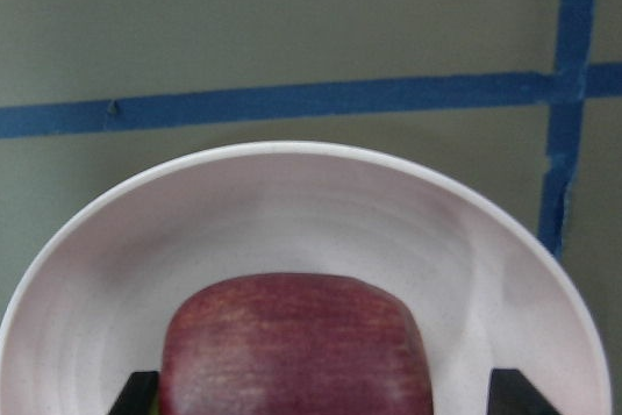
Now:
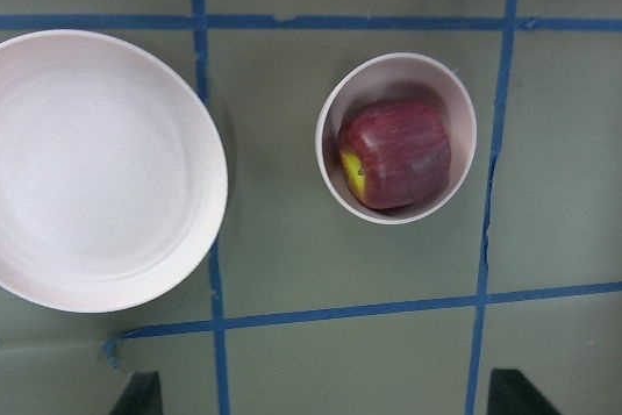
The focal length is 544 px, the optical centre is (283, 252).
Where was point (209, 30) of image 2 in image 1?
[589, 103]
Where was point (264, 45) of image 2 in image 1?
out of view
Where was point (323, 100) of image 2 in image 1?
out of view
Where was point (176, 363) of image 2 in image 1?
out of view
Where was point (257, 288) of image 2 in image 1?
out of view
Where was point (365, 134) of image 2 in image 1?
out of view
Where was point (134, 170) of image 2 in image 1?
hidden
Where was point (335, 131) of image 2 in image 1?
out of view
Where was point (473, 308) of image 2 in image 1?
out of view
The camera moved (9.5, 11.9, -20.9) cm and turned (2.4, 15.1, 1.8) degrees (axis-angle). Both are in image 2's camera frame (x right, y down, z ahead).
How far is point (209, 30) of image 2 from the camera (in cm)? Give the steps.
In image 1: (589, 103)
Lens distortion: small
Corrected for the turn = (589, 103) rotated by (-2.4, -15.1, -1.8) degrees = (415, 134)
Disparity in x = 415 - 209 = 206 px
Pixels from centre = 415 - 283 = 132 px
Depth = (focal length · move right - pixels from centre · move ahead) / disparity = (544 · 9.5 - 132 · (-20.9)) / 206 = (5168 - (-2758.8)) / 206 = 7926.8 / 206 = 38.5 cm
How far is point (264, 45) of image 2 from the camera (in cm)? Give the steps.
In image 1: out of view, so can't triangulate
Depth by eye ≈ 39.8 cm
